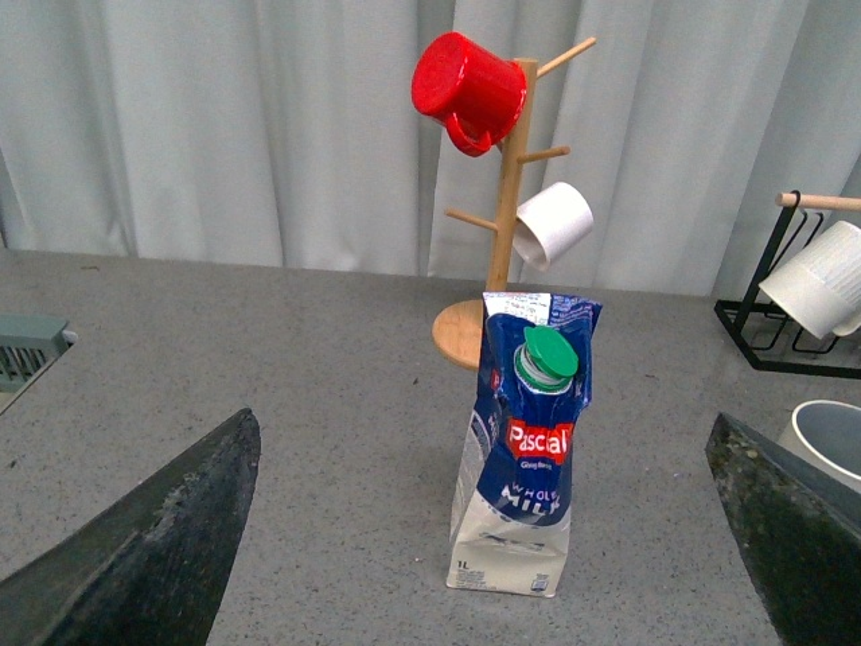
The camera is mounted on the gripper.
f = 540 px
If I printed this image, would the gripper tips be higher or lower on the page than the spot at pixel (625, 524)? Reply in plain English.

In the image, the gripper tips appear higher than the spot at pixel (625, 524).

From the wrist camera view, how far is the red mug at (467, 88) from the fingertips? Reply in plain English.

Measured at the fingertips, my distance to the red mug at (467, 88) is 370 mm.

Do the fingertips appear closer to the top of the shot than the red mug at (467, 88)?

No.

